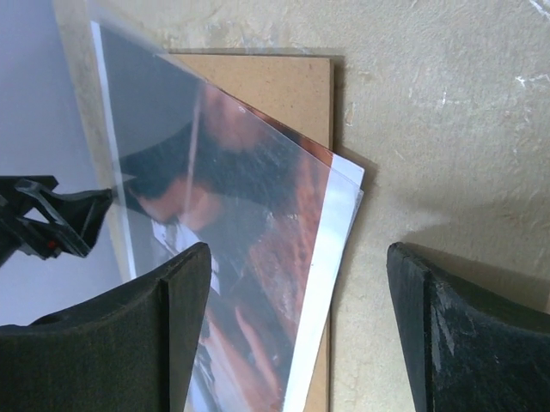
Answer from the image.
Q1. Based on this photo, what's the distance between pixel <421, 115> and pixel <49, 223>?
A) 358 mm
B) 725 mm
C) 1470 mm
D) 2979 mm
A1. A

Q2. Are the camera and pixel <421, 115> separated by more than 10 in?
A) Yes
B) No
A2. B

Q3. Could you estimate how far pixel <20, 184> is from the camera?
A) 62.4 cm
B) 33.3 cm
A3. B

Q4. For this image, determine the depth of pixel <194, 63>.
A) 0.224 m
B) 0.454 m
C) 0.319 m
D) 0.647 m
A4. A

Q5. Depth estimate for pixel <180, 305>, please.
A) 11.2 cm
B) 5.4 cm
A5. A

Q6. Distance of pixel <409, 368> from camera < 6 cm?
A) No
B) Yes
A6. A

